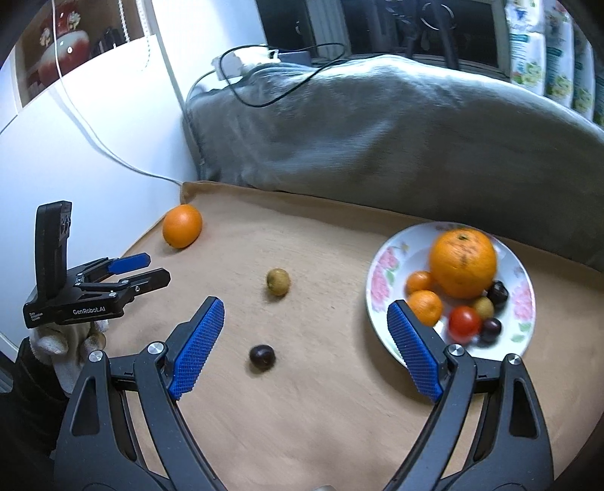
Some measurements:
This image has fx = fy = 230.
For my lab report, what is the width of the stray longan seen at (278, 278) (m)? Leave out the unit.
0.025

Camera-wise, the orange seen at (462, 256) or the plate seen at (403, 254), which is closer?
orange

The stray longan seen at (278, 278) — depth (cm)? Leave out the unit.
23.8

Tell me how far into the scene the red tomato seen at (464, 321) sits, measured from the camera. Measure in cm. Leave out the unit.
15.0

